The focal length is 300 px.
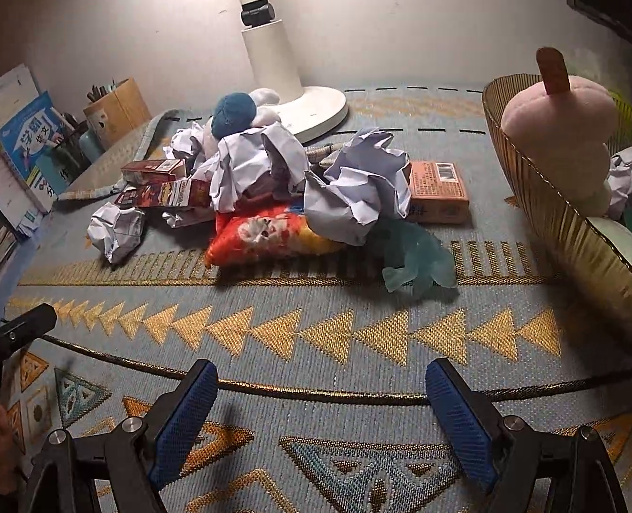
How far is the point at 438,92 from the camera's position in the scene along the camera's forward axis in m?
0.30

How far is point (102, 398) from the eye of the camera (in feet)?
0.43

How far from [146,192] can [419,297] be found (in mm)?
223

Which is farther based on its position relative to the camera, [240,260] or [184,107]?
[184,107]

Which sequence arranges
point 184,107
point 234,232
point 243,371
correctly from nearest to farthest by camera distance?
point 243,371, point 234,232, point 184,107

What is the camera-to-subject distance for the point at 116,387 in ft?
0.45

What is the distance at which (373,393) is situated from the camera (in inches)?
4.45

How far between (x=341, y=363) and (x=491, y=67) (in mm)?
402

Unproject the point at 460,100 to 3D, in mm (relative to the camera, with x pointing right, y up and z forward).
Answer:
(167, 188, 283)

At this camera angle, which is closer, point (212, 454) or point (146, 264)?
point (212, 454)

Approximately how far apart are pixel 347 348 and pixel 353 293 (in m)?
0.03

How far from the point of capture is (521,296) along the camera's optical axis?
124 mm

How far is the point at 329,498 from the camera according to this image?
86 millimetres

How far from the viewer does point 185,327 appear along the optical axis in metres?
0.15

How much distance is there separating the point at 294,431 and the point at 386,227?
0.10 metres

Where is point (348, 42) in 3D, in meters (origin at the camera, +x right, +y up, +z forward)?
(0.040, 0.273, 0.301)

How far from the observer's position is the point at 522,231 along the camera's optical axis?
0.491ft
